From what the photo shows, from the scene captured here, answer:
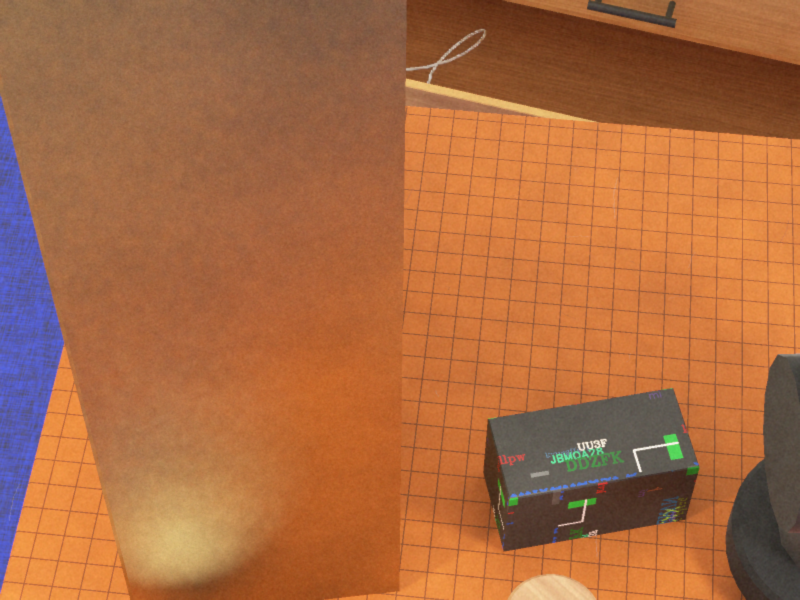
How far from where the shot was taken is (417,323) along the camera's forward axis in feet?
4.477

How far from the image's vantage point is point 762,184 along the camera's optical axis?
1.442 metres

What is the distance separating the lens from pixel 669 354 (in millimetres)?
1350

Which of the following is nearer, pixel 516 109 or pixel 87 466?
pixel 87 466

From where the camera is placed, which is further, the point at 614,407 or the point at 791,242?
the point at 791,242

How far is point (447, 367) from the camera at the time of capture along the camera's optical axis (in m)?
1.343

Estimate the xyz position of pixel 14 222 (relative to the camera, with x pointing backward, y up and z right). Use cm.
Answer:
(-244.5, 10.2, -50.8)

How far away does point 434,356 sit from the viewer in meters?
1.348

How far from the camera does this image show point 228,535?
1146 millimetres

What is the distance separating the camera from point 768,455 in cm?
117.4

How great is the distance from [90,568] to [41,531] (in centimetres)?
4.6

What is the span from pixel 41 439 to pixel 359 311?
1.384 ft

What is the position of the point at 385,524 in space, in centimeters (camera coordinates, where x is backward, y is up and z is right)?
(-116.0, -14.1, -0.9)

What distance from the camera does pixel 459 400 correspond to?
132.6cm

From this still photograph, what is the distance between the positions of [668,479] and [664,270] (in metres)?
0.226

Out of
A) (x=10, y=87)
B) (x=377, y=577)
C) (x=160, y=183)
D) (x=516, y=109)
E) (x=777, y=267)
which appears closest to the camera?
(x=10, y=87)

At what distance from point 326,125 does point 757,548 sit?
20.65 inches
